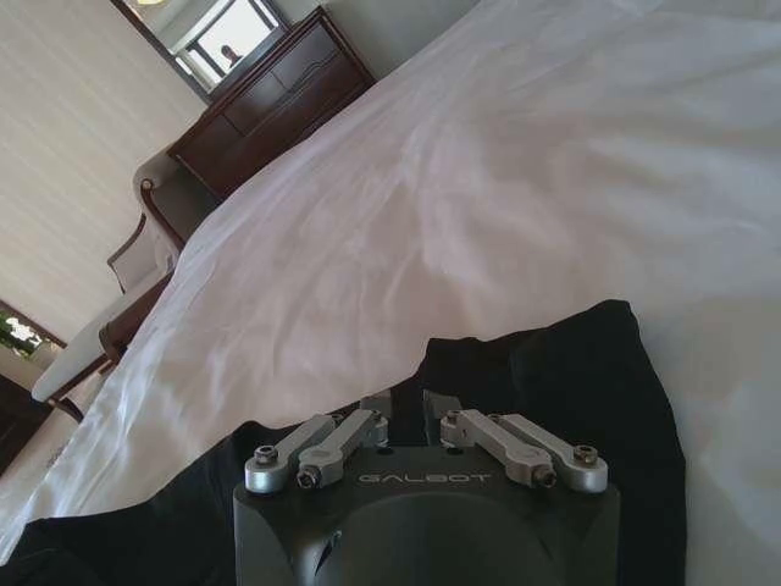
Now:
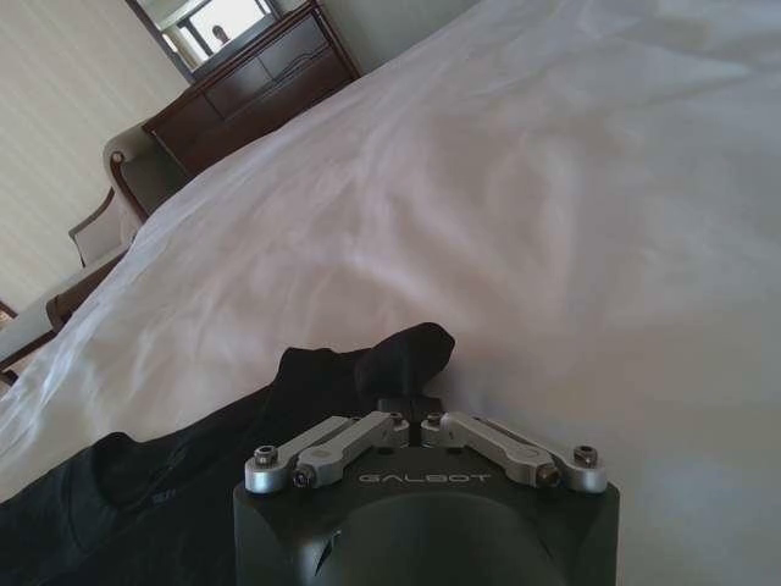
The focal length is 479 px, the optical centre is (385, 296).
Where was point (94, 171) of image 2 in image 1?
[125, 200]
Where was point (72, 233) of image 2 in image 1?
[110, 262]
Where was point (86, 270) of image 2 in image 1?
[127, 296]
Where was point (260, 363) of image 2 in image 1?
[348, 373]
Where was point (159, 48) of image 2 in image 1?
[174, 72]
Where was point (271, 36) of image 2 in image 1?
[283, 48]
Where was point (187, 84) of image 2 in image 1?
[205, 106]
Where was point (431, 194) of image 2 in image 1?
[493, 190]
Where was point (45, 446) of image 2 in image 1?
[140, 468]
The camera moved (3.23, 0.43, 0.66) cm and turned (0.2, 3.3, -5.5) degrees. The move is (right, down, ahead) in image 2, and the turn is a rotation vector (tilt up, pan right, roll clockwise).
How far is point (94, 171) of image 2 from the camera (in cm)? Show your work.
Same point in image 1: (125, 200)
Lens distortion: small
Without the rotation = (125, 200) rotated by (-0.2, -3.3, 5.5) degrees = (99, 172)
Shift in x = 99 - 94 = 5 px, too small to triangulate
Estimated depth ≈ 315.4 cm
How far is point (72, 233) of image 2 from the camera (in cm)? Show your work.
Same point in image 1: (110, 262)
Lens distortion: small
Without the rotation = (110, 262) rotated by (-0.2, -3.3, 5.5) degrees = (77, 234)
Shift in x = 77 - 72 = 5 px, too small to triangulate
Estimated depth ≈ 330.9 cm
